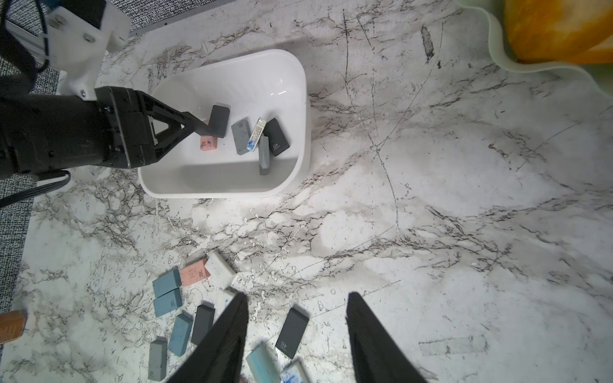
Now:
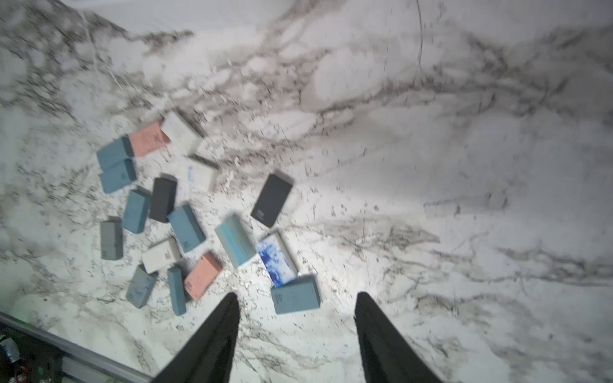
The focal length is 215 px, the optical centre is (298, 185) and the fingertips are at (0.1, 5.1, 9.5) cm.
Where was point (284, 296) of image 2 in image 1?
out of view
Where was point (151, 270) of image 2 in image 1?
out of view
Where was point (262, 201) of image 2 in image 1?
[285, 333]
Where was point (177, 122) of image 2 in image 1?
[216, 260]
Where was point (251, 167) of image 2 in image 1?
[275, 300]
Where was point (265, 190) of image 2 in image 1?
[287, 322]
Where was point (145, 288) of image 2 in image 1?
out of view
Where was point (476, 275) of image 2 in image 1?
out of view
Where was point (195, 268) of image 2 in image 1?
out of view
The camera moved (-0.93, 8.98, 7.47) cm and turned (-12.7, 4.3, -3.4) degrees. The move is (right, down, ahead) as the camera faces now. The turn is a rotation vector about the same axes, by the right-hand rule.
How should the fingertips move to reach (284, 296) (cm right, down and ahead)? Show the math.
In image 1: out of view, so can't triangulate
Depth ≈ 21.1 cm
Right of the camera ≈ -1.3 cm
Down from the camera ≈ 10.2 cm
Offset = (right, down, depth) - fingertips = (-1.3, 10.2, 21.1) - (0.1, 5.1, 9.5) = (-1.4, 5.1, 11.6) cm
If I closed now, would that point be between the fingertips? no
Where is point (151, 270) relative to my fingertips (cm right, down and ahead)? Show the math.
In image 1: out of view, so can't triangulate
Depth ≈ 25.1 cm
Right of the camera ≈ -17.2 cm
Down from the camera ≈ 9.3 cm
Offset = (right, down, depth) - fingertips = (-17.2, 9.3, 25.1) - (0.1, 5.1, 9.5) = (-17.3, 4.2, 15.6) cm
If I closed now, would that point be between the fingertips? no
